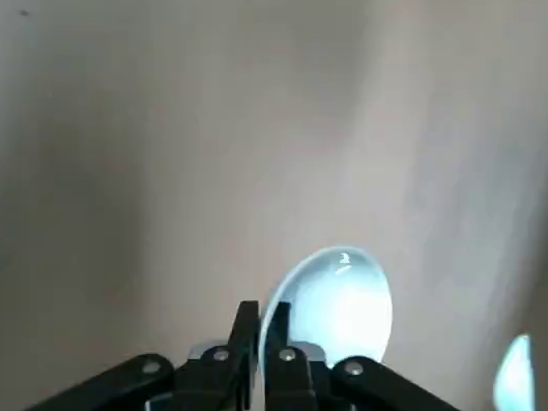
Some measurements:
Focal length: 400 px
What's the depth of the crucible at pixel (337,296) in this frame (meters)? It's about 0.166 m away.
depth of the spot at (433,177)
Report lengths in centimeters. Its depth is about 46.3 cm.
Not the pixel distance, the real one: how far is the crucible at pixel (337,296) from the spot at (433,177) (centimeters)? Close to 34.4 cm.
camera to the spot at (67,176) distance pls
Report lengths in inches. Close to 12.2 in.
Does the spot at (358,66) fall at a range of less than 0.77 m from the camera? yes
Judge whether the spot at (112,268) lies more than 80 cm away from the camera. no
